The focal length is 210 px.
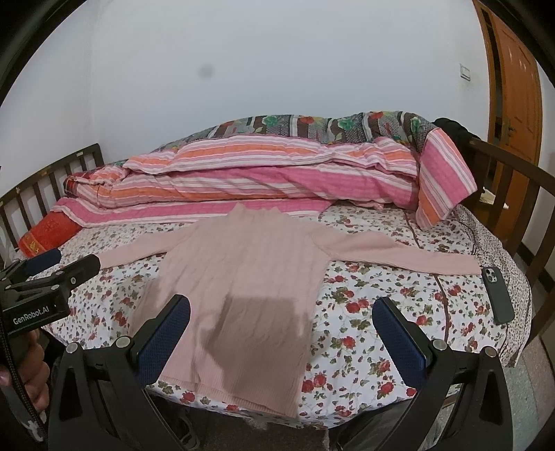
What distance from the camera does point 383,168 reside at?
1.930 ft

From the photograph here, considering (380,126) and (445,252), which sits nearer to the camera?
(445,252)

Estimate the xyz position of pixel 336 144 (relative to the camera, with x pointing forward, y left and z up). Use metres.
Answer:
(0.681, -0.191, 0.322)

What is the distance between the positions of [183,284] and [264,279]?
6.48 inches

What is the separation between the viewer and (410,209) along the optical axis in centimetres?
63.4

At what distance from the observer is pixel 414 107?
623mm

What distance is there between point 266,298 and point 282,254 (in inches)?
5.10

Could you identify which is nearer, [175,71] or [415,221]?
[415,221]

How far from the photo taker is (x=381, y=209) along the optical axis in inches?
25.77

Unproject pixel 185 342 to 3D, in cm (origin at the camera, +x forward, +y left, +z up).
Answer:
(28.8, 15.5, -17.0)

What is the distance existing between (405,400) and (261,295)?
29.9cm

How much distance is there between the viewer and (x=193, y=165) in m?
0.634

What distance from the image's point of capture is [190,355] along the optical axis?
10.68 inches

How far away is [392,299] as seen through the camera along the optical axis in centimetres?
32.4

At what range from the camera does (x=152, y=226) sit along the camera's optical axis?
618mm

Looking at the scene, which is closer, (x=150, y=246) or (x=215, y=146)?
(x=150, y=246)

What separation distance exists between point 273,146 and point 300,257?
1.283 feet

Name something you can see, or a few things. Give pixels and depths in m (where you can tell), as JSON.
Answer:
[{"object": "pale pink ribbed sweater", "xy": [242, 278], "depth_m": 0.403}, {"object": "dark phone", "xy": [497, 295]}, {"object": "orange door", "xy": [517, 87]}]
